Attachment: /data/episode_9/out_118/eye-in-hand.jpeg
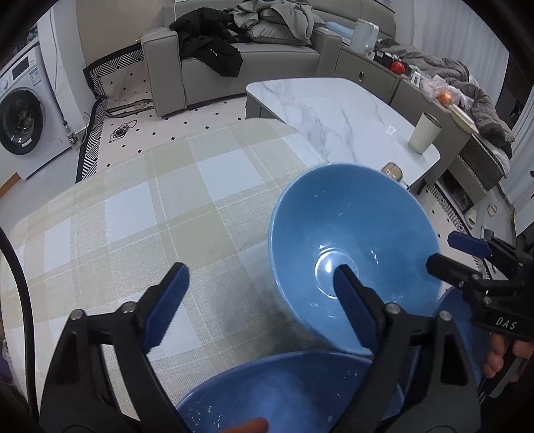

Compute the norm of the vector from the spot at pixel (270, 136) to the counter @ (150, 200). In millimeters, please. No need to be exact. Estimated: 280 millimetres.
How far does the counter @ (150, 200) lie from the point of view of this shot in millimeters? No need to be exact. I'd say 317 millimetres.
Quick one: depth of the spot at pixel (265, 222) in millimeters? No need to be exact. Depth: 316 millimetres.
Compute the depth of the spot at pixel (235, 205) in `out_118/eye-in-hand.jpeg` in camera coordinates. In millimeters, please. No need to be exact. Estimated at 326 millimetres.
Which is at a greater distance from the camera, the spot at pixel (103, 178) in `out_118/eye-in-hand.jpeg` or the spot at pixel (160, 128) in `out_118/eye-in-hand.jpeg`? Looks like the spot at pixel (160, 128) in `out_118/eye-in-hand.jpeg`.
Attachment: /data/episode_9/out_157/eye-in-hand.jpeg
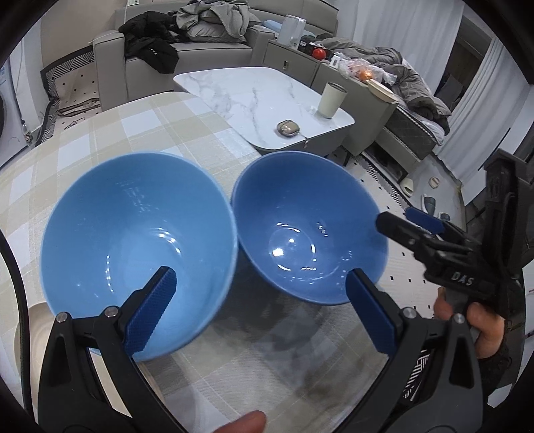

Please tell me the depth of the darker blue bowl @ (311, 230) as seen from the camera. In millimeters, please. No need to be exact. 296 millimetres, roughly.
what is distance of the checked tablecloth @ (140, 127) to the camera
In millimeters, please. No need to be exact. The checked tablecloth @ (140, 127) sits about 391 millimetres away.
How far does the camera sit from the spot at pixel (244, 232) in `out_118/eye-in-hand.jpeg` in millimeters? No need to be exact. 304 millimetres or so.
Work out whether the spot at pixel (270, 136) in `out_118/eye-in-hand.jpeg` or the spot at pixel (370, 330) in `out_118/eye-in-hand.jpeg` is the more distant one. The spot at pixel (270, 136) in `out_118/eye-in-hand.jpeg`, by depth.
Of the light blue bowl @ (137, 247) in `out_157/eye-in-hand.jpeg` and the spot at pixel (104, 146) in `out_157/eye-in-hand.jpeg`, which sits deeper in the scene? I'd go with the spot at pixel (104, 146) in `out_157/eye-in-hand.jpeg`.
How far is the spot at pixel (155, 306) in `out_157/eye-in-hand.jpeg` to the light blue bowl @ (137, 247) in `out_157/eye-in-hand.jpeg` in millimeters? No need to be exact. It comes to 170 millimetres.
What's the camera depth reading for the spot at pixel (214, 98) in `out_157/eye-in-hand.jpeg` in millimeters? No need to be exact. Looks like 786 millimetres.
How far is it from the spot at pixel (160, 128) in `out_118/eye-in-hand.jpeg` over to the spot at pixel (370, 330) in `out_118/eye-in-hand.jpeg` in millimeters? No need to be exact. 1664 millimetres or so.
